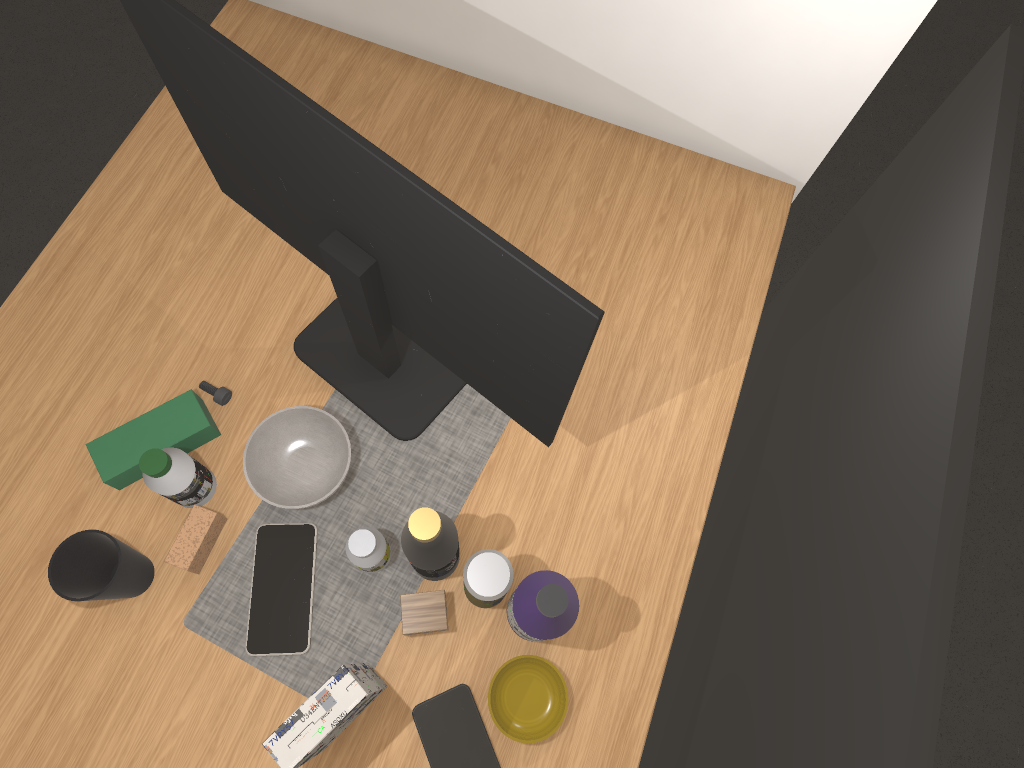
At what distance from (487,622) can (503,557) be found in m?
0.146

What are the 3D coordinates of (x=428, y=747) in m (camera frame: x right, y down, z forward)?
(-0.093, 0.407, 0.780)

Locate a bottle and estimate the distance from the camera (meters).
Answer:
(368, 550), 0.768 meters

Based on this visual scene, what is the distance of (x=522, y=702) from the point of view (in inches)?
31.73

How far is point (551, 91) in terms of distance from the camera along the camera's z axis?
111.0 cm

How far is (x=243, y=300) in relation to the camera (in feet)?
3.193

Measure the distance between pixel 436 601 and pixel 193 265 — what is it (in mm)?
584

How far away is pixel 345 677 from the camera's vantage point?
647mm

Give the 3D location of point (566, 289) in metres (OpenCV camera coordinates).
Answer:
(0.038, -0.066, 0.491)

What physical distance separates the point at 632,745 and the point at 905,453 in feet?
1.450

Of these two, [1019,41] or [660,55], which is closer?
[1019,41]

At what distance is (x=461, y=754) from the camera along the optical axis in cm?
77.9

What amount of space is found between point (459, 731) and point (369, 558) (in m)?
0.221

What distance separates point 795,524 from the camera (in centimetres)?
87.8

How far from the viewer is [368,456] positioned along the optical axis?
0.903m

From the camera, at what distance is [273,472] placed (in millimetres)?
879

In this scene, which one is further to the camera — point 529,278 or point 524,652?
point 524,652

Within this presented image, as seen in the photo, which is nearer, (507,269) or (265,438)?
(507,269)

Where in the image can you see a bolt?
[217,393]
